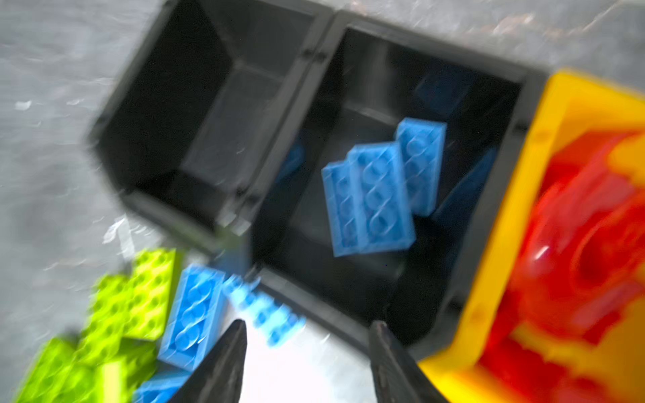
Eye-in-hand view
Q: Cropping in from just one edge, from which edge, bottom or top, would the green brick located at (45, 378) survive longer than the lime green lego located at (153, 281)?
A. top
B. bottom
A: A
Q: If a vertical line is drawn on the image halfway between the green brick located at (45, 378) and the blue brick located at (420, 135), is the blue brick located at (420, 135) to its left or right?
A. right
B. left
A: A
Q: When laying out callouts, which side of the green brick located at (45, 378), right or left, is farther from the gripper?
A. right
B. left
A: B
Q: Which image half, right or left, should the arm drop a lid in so it shares a side with the part of the yellow bin located at (572, 97)?
A. right
B. left
A: A
